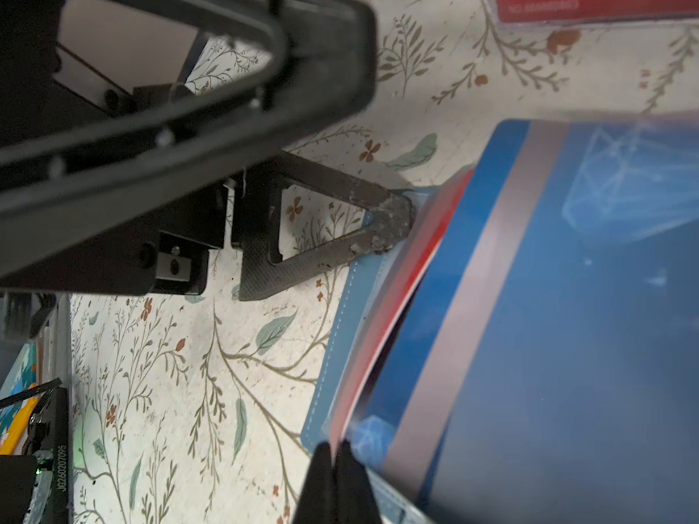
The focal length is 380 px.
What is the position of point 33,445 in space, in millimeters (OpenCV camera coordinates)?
(-290, 156, 347)

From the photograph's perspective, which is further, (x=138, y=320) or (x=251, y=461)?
(x=138, y=320)

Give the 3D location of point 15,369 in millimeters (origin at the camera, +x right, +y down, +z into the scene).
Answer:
(-450, 135, 505)

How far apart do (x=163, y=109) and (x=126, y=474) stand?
0.267m

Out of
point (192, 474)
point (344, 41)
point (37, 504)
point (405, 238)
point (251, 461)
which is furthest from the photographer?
point (37, 504)

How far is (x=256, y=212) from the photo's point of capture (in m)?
0.166

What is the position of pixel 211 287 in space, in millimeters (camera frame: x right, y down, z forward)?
(-92, 15, 251)

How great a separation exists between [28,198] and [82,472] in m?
0.328

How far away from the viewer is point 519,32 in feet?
0.496

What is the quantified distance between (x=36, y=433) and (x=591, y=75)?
1.564 feet

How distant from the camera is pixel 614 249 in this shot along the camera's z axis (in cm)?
7.2

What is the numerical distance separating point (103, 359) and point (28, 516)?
113 mm

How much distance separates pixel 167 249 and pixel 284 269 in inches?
1.82

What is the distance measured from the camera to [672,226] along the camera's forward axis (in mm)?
67

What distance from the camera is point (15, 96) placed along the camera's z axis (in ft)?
0.205

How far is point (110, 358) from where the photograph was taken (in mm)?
329

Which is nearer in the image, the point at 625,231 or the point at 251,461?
the point at 625,231

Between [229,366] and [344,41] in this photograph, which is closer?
[344,41]

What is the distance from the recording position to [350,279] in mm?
169

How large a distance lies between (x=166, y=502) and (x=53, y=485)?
171 millimetres

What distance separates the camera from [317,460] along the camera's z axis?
0.086 meters

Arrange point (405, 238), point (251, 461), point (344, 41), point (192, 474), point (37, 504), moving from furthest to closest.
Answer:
point (37, 504) > point (192, 474) > point (251, 461) > point (405, 238) > point (344, 41)

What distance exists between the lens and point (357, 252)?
0.502 feet
